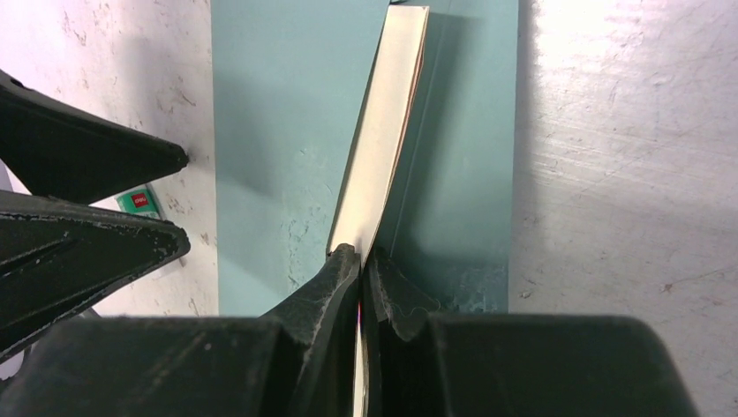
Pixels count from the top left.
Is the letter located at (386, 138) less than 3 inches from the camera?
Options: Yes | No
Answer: No
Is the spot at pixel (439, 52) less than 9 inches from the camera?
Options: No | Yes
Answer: Yes
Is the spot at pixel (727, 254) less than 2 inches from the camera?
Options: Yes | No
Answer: No
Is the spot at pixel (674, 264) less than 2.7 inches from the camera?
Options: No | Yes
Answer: No
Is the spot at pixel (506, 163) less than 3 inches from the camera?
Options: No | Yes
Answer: No
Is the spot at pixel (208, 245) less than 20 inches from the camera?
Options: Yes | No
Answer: Yes
